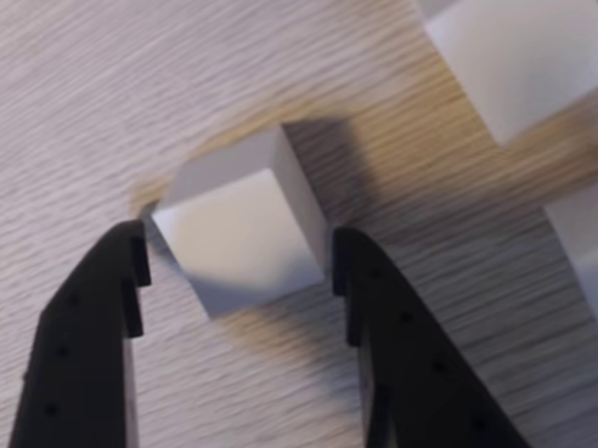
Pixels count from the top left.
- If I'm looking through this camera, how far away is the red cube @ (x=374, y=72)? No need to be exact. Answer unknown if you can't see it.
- unknown
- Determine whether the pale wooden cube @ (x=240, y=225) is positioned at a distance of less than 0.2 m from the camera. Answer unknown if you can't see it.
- Yes
